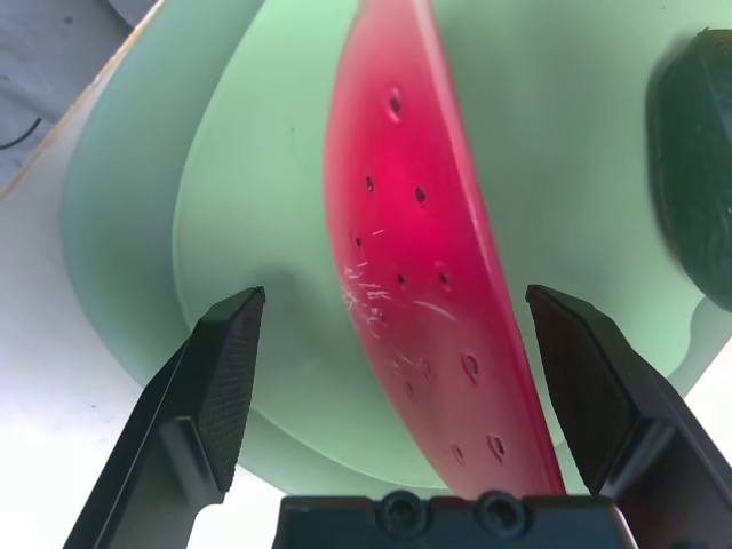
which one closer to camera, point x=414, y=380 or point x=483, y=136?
Looks like point x=414, y=380.
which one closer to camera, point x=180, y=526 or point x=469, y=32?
Looks like point x=180, y=526.
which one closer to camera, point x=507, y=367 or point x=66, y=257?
Looks like point x=507, y=367.
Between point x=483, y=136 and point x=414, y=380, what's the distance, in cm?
roughly 8.2 cm
